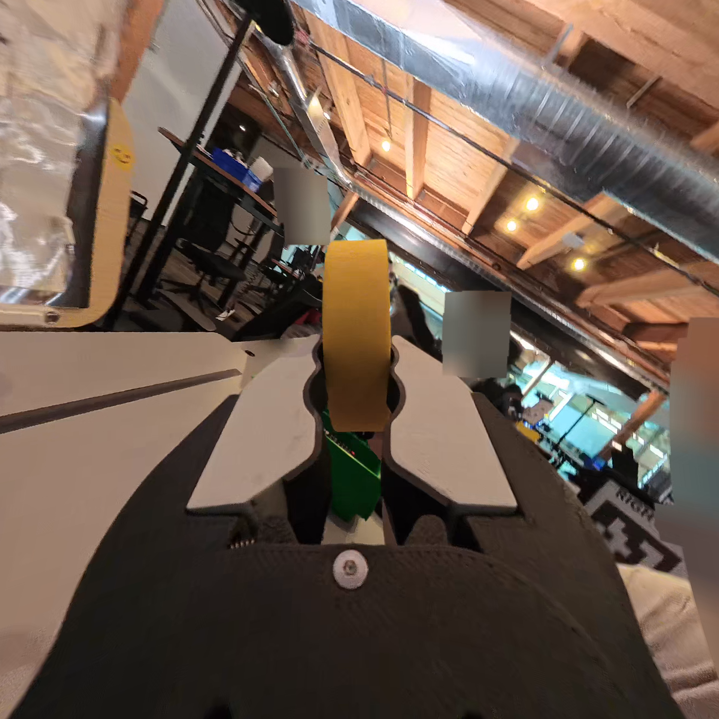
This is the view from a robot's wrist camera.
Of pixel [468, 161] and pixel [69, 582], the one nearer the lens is pixel [69, 582].
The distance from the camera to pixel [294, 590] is 0.05 m.
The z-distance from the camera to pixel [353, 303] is 0.11 m.
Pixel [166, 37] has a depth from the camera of 3.75 m.
